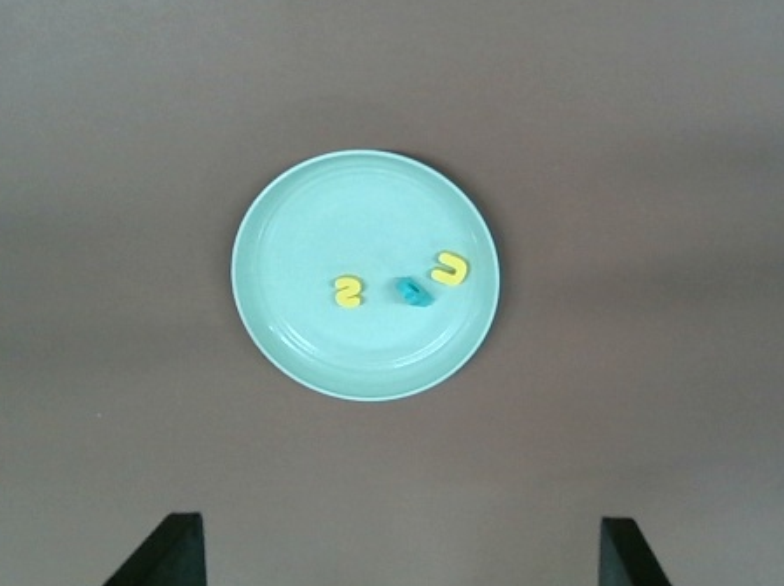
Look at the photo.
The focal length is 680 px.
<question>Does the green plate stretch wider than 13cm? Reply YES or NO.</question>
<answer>YES</answer>
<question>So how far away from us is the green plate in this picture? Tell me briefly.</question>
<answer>Somewhere near 54.4cm.</answer>
